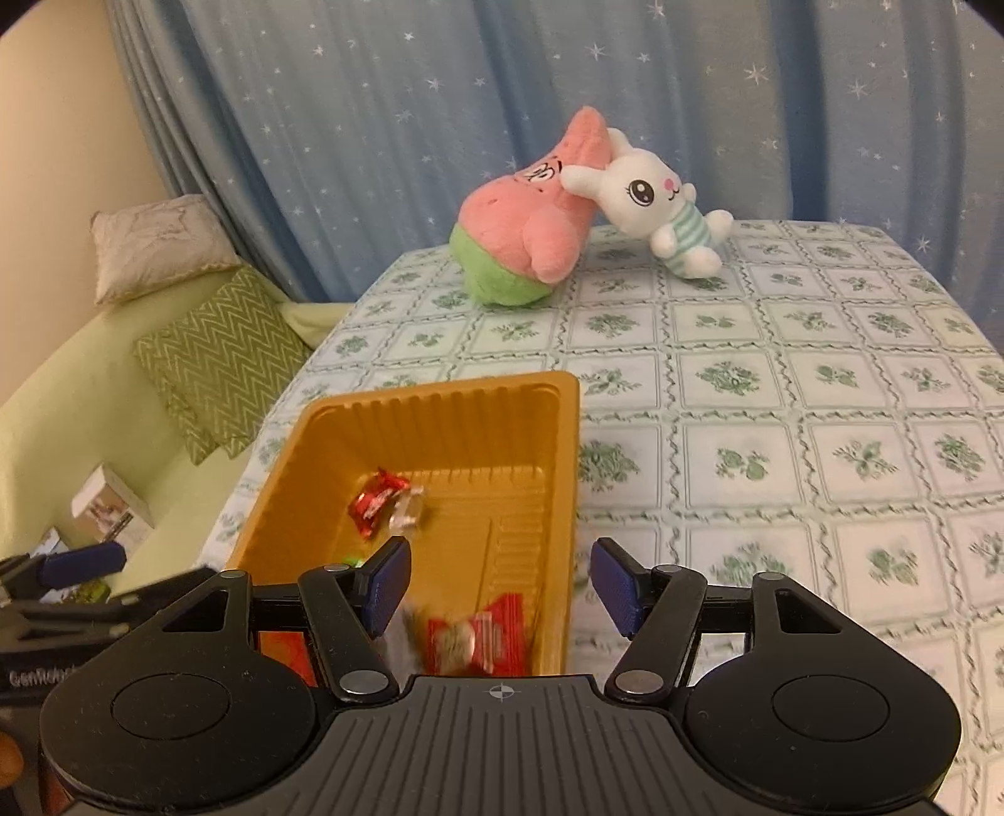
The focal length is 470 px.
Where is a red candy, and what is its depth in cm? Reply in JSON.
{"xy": [384, 486], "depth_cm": 34.2}
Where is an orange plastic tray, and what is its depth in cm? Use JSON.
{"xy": [493, 449], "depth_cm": 34.0}
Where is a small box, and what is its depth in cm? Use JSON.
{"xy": [106, 508], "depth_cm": 79.7}
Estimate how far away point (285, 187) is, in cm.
103.9
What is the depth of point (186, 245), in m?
0.992
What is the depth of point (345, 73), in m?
0.712
